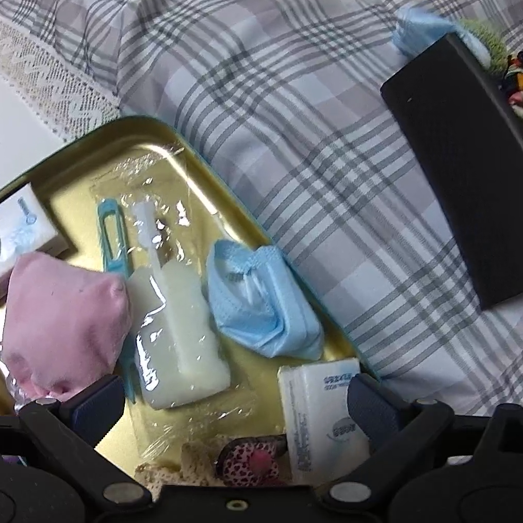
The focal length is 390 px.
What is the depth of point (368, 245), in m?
0.215
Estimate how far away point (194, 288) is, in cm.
22.9
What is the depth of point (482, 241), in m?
0.191
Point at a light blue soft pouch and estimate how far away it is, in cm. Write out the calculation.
Pixel: (259, 306)
Edges: (261, 354), (269, 246)
Span in the image = √((269 − 261)² + (354 − 246)²) = 108 px
Real span ≈ 6.2 cm
Distance from the camera = focal length × real span / span in the image = 390 × 6.2 / 108 = 22.4 cm
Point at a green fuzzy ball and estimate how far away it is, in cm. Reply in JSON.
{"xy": [483, 31], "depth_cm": 21.6}
